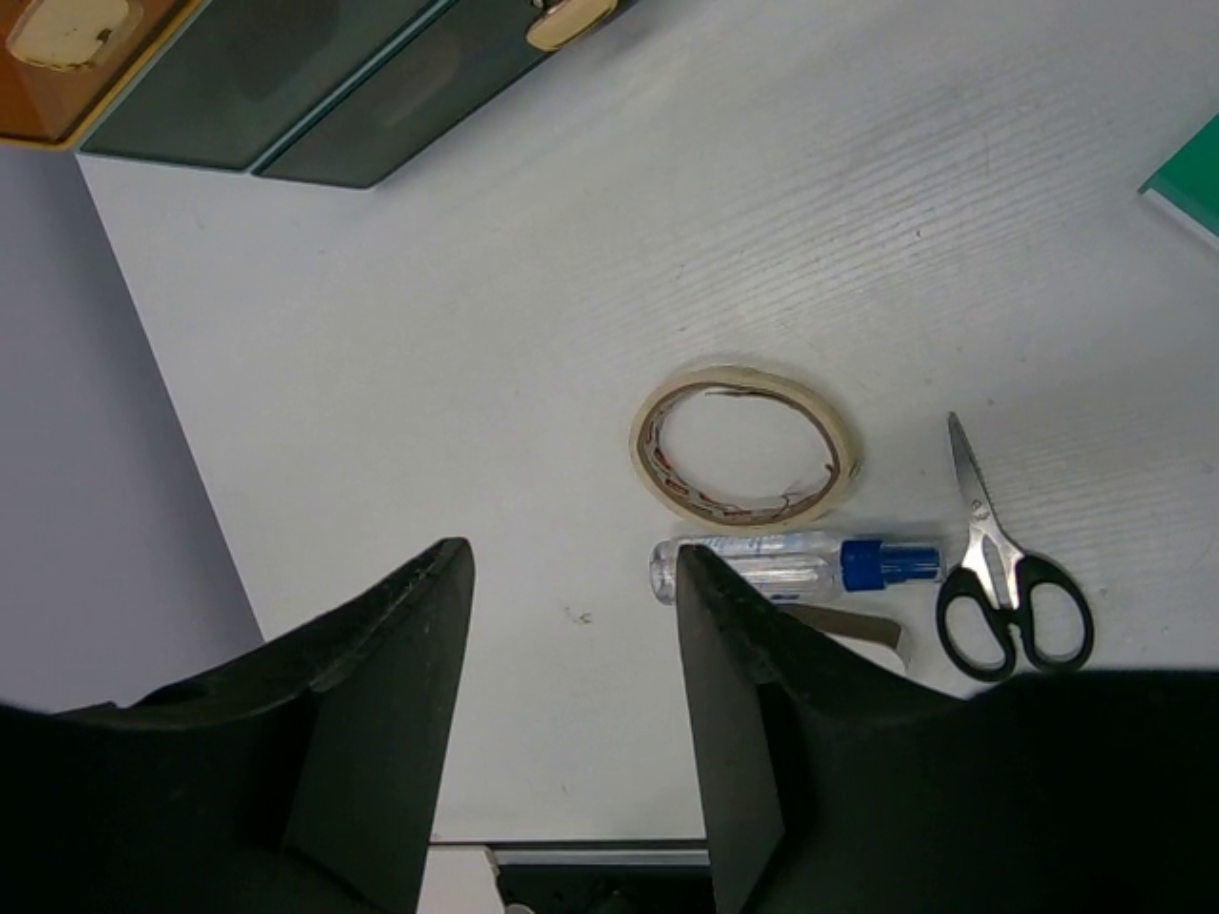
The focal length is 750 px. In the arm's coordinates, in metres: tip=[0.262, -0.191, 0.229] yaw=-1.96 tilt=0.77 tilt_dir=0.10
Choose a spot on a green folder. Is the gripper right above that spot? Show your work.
Green folder: at (1183, 189)
Spot straight below the gripper: (788, 414)
Error right in the picture ≈ 0.132 m
Error up in the picture ≈ 0.089 m
Picture right, in the arm's axes = (cos(yaw), sin(yaw)) = (cos(-1.96), sin(-1.96)) = (-0.379, -0.925)
Picture up, in the arm's axes = (-sin(yaw), cos(yaw)) = (0.925, -0.379)
Move = error right × picture right + error up × picture up = 0.132 × (-0.379, -0.925) + 0.089 × (0.925, -0.379) = (0.032, -0.156) m
Goal = tip + move = (0.262, -0.191) + (0.032, -0.156) = (0.294, -0.347) m
Length of the move = √(0.032² + (-0.156)²) = 0.159 m
Lined up (within 0.02 m)? 0.159 ≥ 0.02, so no
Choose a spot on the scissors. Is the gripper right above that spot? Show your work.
Scissors: at (1004, 598)
Spot straight below the gripper: (788, 414)
Error right in the picture ≈ 0.096 m
Error up in the picture ≈ -0.072 m
Picture right, in the arm's axes = (cos(yaw), sin(yaw)) = (cos(-1.96), sin(-1.96)) = (-0.379, -0.925)
Picture up, in the arm's axes = (-sin(yaw), cos(yaw)) = (0.925, -0.379)
Move = error right × picture right + error up × picture up = 0.096 × (-0.379, -0.925) + (-0.072) × (0.925, -0.379) = (-0.103, -0.062) m
Goal = tip + move = (0.262, -0.191) + (-0.103, -0.062) = (0.159, -0.253) m
Length of the move = √((-0.103)² + (-0.062)²) = 0.120 m
Lined up (within 0.02 m)? 0.120 ≥ 0.02, so no
